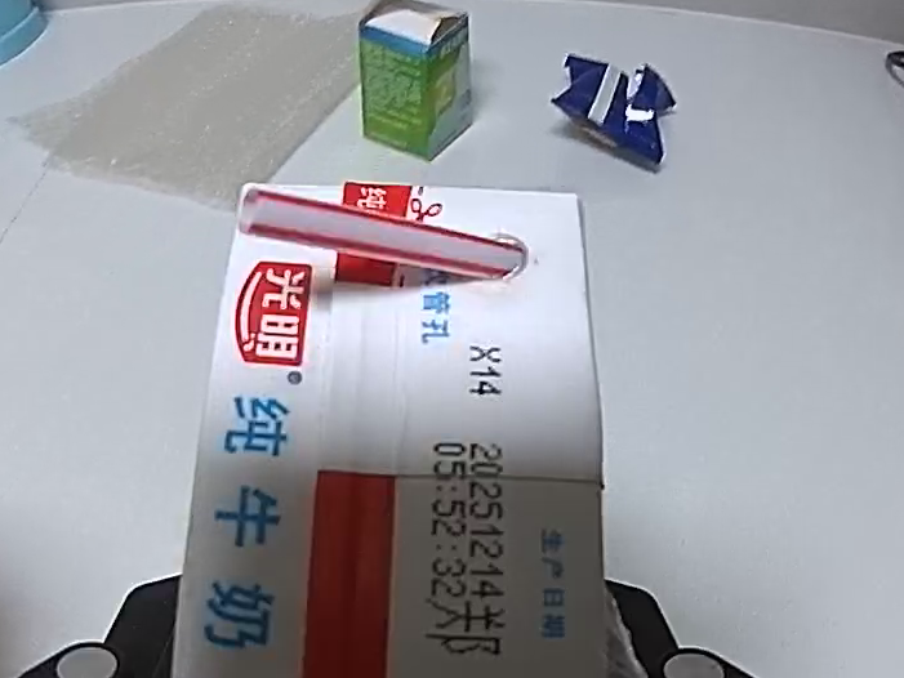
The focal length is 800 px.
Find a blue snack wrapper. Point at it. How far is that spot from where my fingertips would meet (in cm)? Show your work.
Where the fingertips would meet: at (406, 542), depth ≈ 12.9 cm
Blue snack wrapper: at (611, 103), depth ≈ 43.3 cm
Ahead = object depth - fingertip depth = 43.3 - 12.9 = 30.4 cm
Right of the fingertips ≈ 12.1 cm
Down from the fingertips ≈ -16.3 cm
Straight-line distance = sqrt(ahead^2 + right^2 + down^2) = sqrt(30.4^2 + 12.1^2 + (-16.3)^2) = 36.6 cm
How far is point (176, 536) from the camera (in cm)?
29.2
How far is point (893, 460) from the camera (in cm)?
29.7
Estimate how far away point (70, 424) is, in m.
0.330
